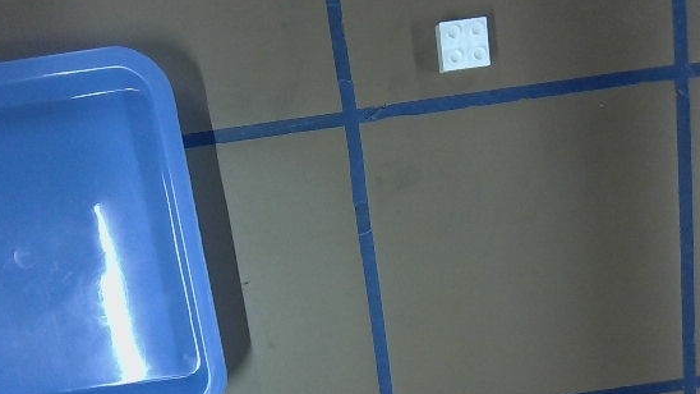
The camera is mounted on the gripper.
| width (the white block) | 3 centimetres. |
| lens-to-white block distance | 39 centimetres. |
